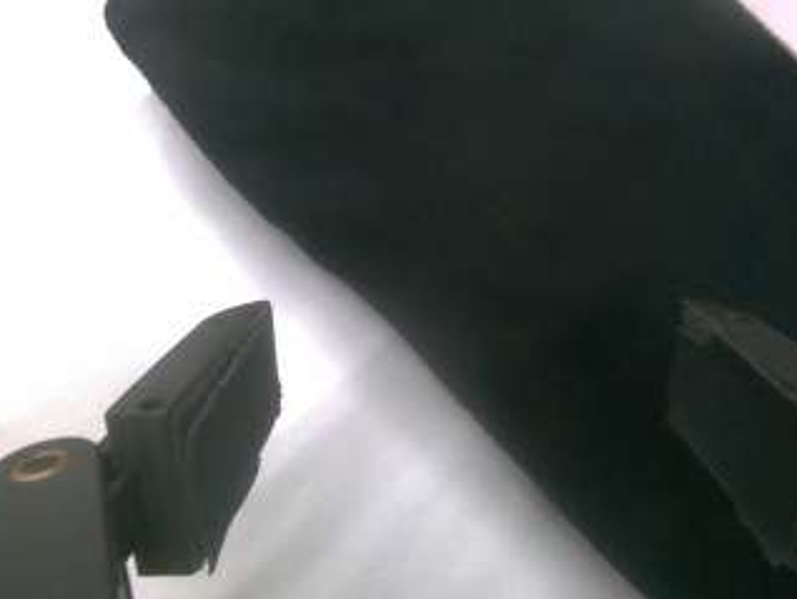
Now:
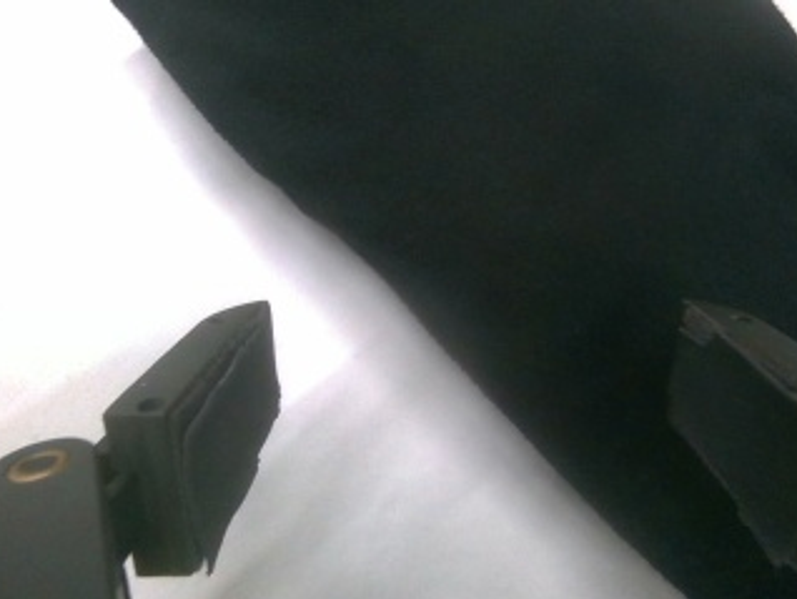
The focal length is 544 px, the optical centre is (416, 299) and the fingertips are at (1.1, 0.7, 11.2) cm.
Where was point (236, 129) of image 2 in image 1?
[245, 177]
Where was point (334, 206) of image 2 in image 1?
[332, 243]
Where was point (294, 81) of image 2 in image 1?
[301, 128]
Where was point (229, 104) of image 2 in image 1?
[240, 154]
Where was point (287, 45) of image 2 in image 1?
[295, 94]
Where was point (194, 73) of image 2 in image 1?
[204, 124]
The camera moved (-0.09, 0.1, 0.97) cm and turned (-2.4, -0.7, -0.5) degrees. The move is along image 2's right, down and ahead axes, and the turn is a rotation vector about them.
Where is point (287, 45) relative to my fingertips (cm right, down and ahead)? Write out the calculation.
Match in image 1: (295, 94)
Lens distortion: small
With the camera's turn undone = (295, 94) rotated by (2.4, 0.7, 0.5) degrees = (302, 67)
Parallax in y = 67 - 45 = 22 px
Pixels from centre = 67 - 299 = -232 px
Depth = (focal length * move down - pixels from centre * move ahead) / parallax = (544 * 0.1 - (-232) * 0.97) / 22 = (54.4 - (-225.04)) / 22 = 279.44 / 22 = 12.7 cm
Right of the camera = (x - centre x) * depth / focal length = (287 - 416) * 12.7 / 544 = -3.0 cm
Down from the camera = (y - centre y) * depth / focal length = (45 - 299) * 12.7 / 544 = -5.9 cm
From the fingertips = (right, down, depth) - fingertips = (-3.0, -5.9, 12.7) - (1.1, 0.7, 11.2) = (-4.1, -6.6, 1.5) cm
Would the fingertips close on that exact spot? no
